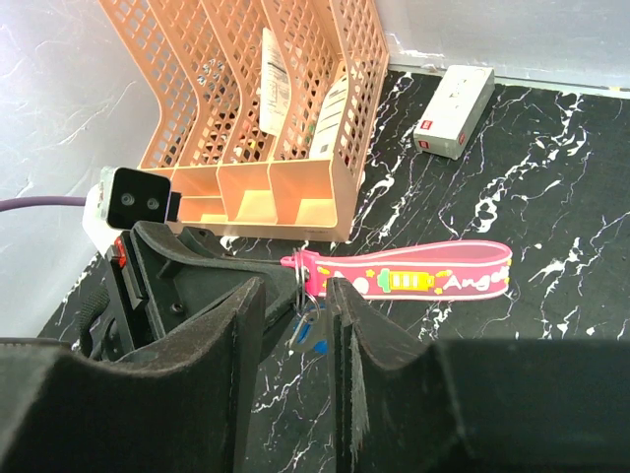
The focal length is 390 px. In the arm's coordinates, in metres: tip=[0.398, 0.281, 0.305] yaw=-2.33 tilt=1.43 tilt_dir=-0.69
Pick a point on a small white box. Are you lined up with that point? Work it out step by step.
Small white box: at (445, 128)
Going straight down, the gripper lands at: (428, 391)
Gap right in the picture ≈ 0.072 m
Gap up in the picture ≈ 0.278 m
Picture right, in the arm's axes = (cos(yaw), sin(yaw)) = (cos(-2.33), sin(-2.33)) = (-0.688, -0.725)
Picture up, in the arm's axes = (-sin(yaw), cos(yaw)) = (0.725, -0.688)
Move = gap right × picture right + gap up × picture up = 0.072 × (-0.688, -0.725) + 0.278 × (0.725, -0.688) = (0.152, -0.243) m
Goal = tip + move = (0.398, 0.281) + (0.152, -0.243) = (0.550, 0.038) m
Distance to move = √(0.152² + (-0.243)²) = 0.287 m
Lined up (within 0.02 m)? 0.287 ≥ 0.02, so no
